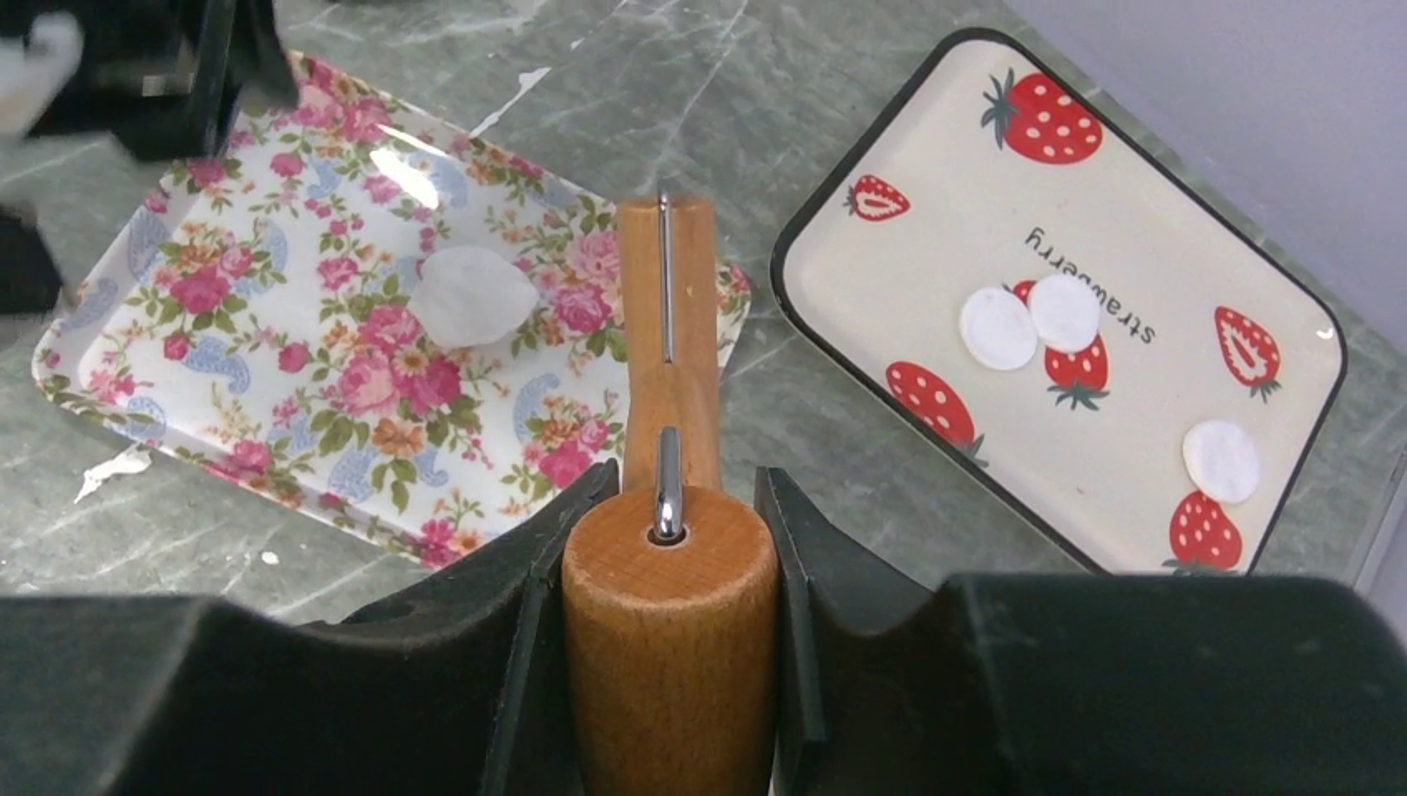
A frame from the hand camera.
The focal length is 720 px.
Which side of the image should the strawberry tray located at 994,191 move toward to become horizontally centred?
Left
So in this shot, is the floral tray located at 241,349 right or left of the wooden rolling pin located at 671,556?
Left
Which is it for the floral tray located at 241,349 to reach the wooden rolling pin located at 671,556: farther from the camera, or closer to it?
Closer
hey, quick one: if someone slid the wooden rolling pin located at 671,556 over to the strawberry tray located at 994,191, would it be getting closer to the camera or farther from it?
Farther
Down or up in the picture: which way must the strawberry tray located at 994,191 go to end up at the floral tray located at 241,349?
Down
